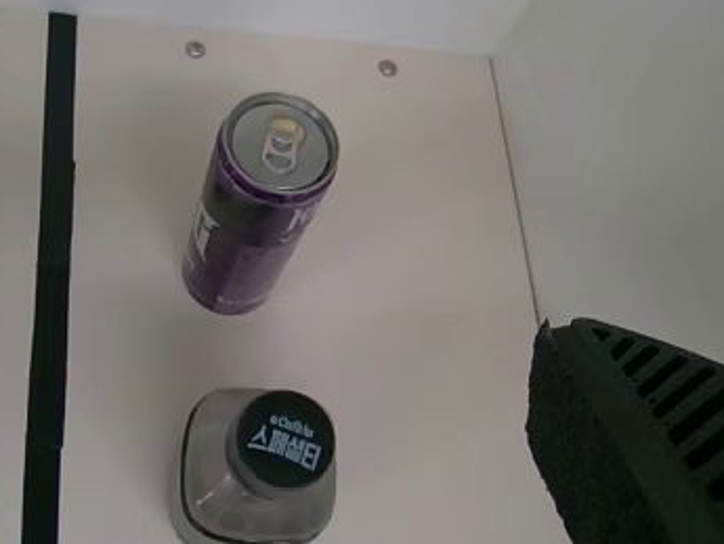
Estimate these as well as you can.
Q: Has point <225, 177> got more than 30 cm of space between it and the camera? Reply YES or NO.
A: YES
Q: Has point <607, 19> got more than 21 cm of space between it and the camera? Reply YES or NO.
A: YES
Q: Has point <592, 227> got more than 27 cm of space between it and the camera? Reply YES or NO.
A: YES
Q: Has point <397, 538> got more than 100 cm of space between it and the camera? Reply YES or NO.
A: NO
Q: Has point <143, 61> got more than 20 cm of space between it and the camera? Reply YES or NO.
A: YES
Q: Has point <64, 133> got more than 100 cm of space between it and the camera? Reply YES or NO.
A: NO
